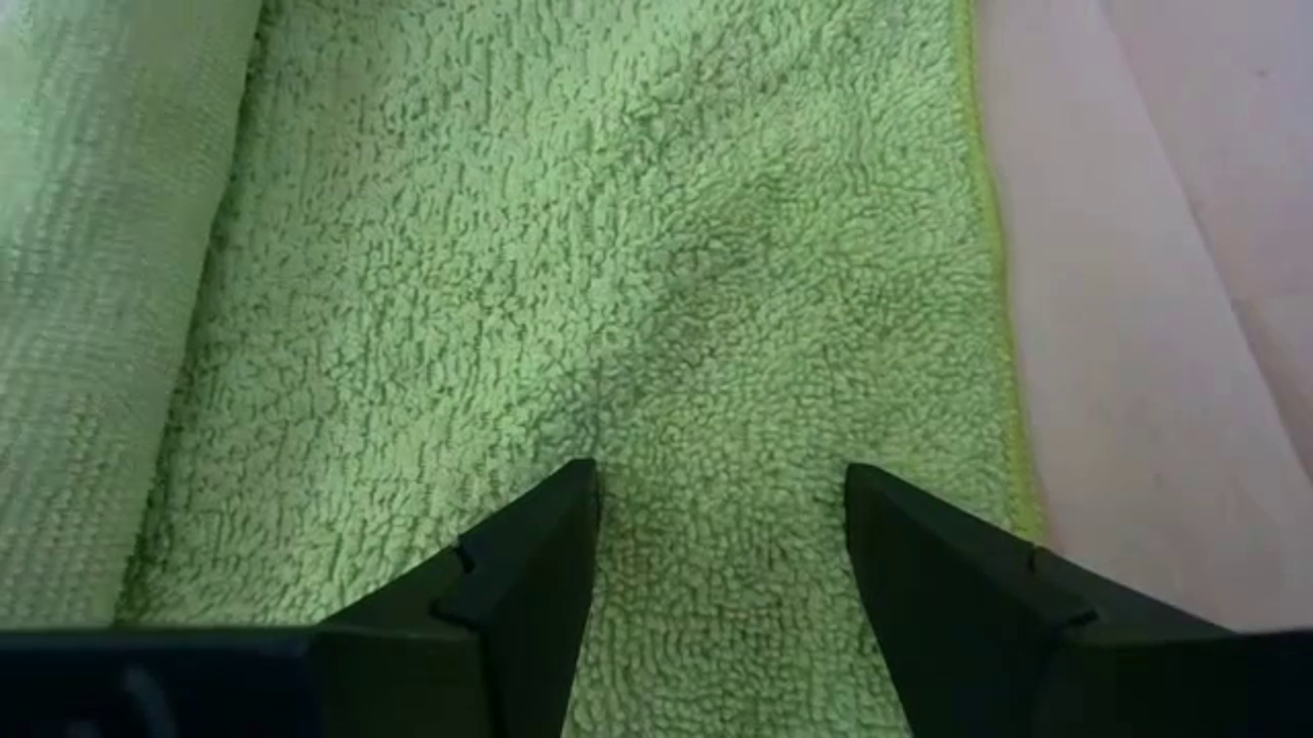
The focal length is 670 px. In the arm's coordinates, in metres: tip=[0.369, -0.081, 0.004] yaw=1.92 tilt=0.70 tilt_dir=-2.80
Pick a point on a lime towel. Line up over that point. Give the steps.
Lime towel: pixel (717, 411)
Going straight down, the gripper lands at: (723, 492)
Error right in the image ≈ 0.000 m
Error up in the image ≈ 0.014 m
Image right, in the arm's axes = (cos(yaw), sin(yaw)) = (cos(1.92), sin(1.92)) = (-0.342, 0.940)
Image up, in the arm's axes = (-sin(yaw), cos(yaw)) = (-0.940, -0.342)
Move = error right · image right + error up · image up = 0.000 · (-0.342, 0.940) + 0.014 · (-0.940, -0.342) = (-0.013, -0.005) m
New position = tip + move = (0.369, -0.081) + (-0.013, -0.005) = (0.356, -0.086) m
Distance to move = √((-0.013)² + (-0.005)²) = 0.014 m
Lined up to begin with (within 0.02 m)? 0.014 < 0.02, so yes
